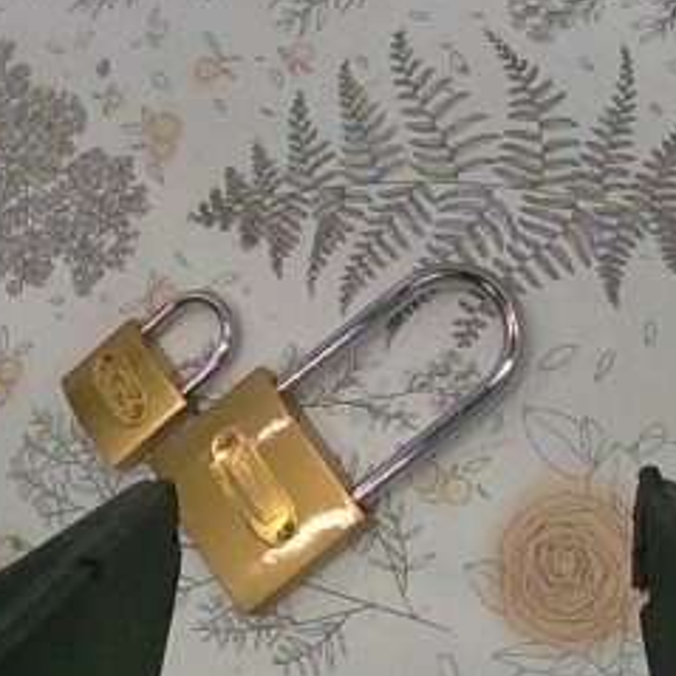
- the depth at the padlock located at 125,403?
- Around 33.7 cm.
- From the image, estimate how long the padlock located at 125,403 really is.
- It comes to about 5.8 cm.
